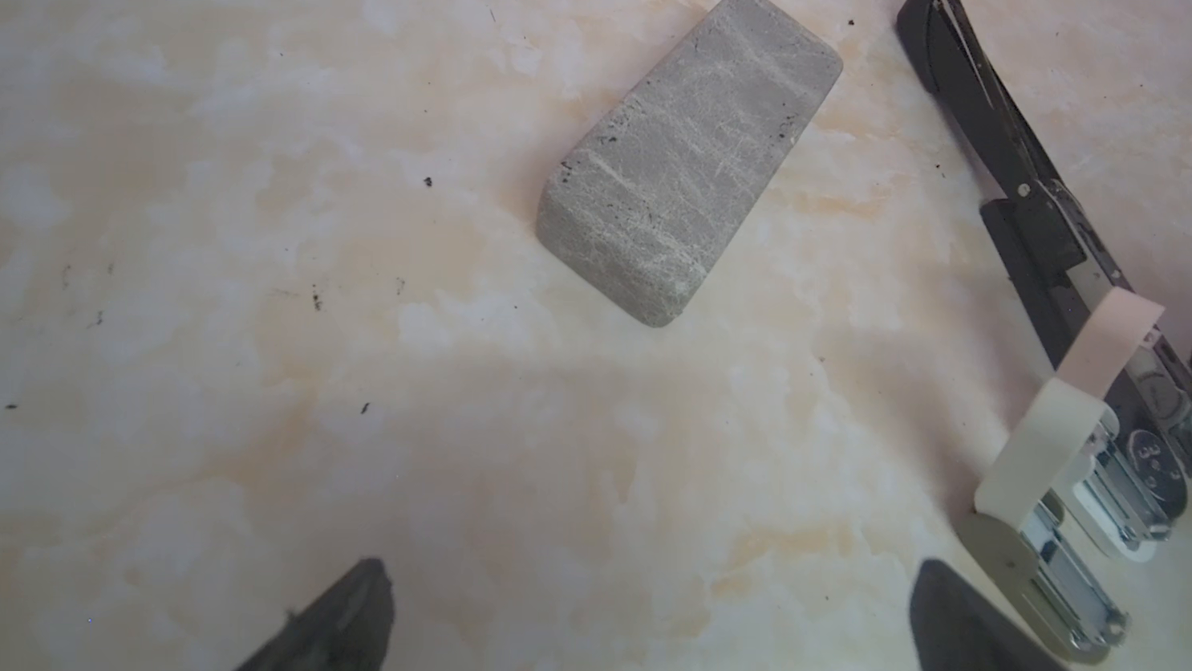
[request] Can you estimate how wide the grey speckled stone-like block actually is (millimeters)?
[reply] Approximately 63 mm
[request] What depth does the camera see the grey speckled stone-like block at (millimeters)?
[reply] Approximately 197 mm
